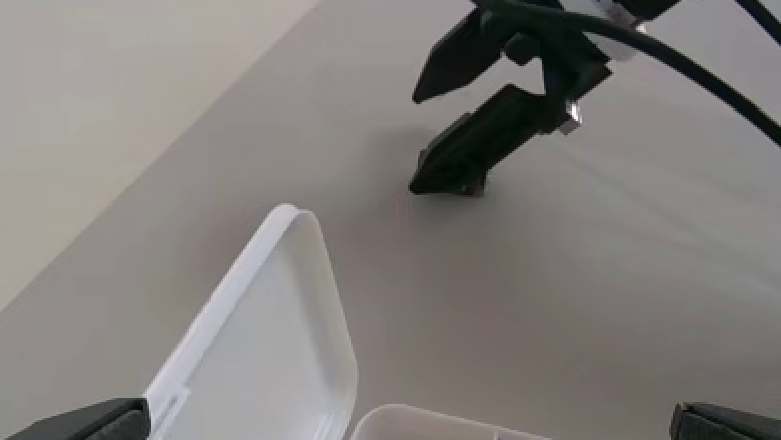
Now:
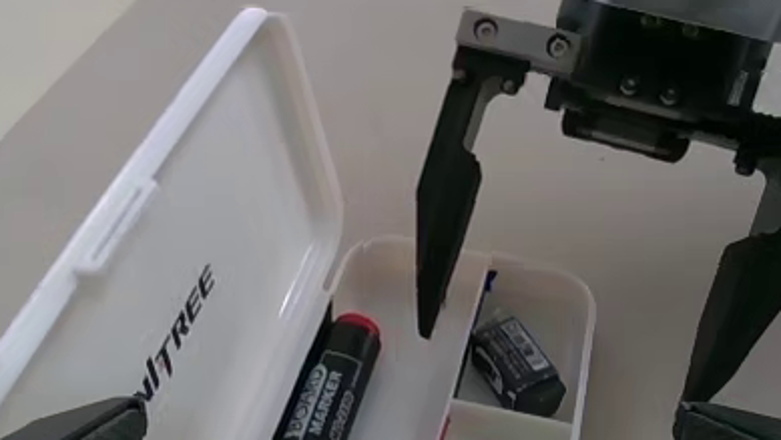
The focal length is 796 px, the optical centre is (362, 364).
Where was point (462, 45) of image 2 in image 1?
moved
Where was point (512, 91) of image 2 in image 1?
moved
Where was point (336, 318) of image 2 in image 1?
out of view
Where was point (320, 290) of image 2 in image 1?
out of view
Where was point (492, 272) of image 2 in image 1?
out of view
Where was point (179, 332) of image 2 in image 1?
out of view
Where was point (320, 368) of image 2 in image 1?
out of view
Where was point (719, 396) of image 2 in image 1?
out of view
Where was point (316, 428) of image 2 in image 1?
out of view
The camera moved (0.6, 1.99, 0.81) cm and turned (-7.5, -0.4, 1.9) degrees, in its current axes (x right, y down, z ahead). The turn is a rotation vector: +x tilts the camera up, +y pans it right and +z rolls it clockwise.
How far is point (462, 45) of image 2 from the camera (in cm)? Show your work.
Same point in image 1: it moved, so can't triangulate
Estimated depth: about 19.1 cm
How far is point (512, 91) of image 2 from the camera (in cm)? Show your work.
Same point in image 1: it moved, so can't triangulate
Estimated depth: about 19.7 cm
